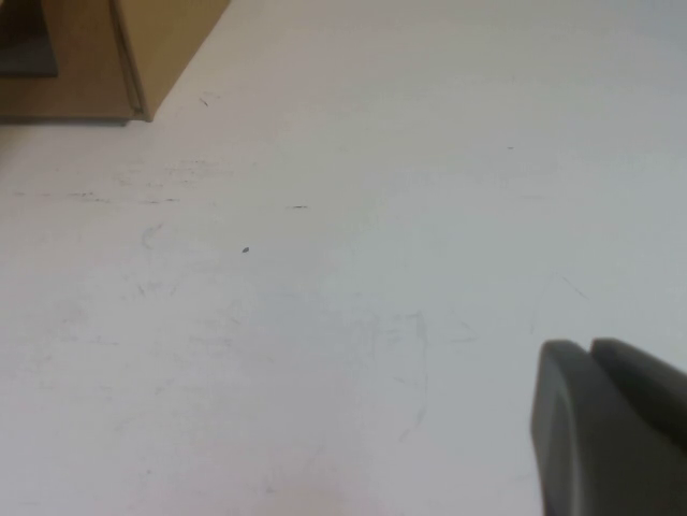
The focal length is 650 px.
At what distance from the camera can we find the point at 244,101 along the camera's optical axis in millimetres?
484

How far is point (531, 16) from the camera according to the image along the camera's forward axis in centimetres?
60.3

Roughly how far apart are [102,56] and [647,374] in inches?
16.56

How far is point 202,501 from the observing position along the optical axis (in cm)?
23.8

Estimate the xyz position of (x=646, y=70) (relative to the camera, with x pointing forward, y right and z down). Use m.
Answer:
(0.509, 0.243, -0.152)

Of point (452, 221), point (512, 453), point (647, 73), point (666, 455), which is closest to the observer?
point (666, 455)

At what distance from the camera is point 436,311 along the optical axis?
31.1 cm

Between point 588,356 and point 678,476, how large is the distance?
0.040 metres

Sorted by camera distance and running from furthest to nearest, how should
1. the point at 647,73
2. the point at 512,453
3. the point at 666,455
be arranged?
1. the point at 647,73
2. the point at 512,453
3. the point at 666,455

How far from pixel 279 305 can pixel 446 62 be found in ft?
1.006

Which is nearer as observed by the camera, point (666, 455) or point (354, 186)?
point (666, 455)

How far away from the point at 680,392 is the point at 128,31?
0.419 metres

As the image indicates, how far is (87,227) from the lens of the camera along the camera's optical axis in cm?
36.7

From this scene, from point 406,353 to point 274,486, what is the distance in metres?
0.085

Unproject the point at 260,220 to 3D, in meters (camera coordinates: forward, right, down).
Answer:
(0.369, -0.042, -0.025)

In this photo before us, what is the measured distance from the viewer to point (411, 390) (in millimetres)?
275

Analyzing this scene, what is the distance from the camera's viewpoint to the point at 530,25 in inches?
23.08

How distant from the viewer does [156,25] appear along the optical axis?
47.1 centimetres

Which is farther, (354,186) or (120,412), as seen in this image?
(354,186)

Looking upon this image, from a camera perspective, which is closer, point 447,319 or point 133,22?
point 447,319

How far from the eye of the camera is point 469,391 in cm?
27.4

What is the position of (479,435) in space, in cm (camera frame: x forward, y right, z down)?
(25.7, 5.7, 6.7)

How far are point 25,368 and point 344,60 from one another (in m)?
0.360
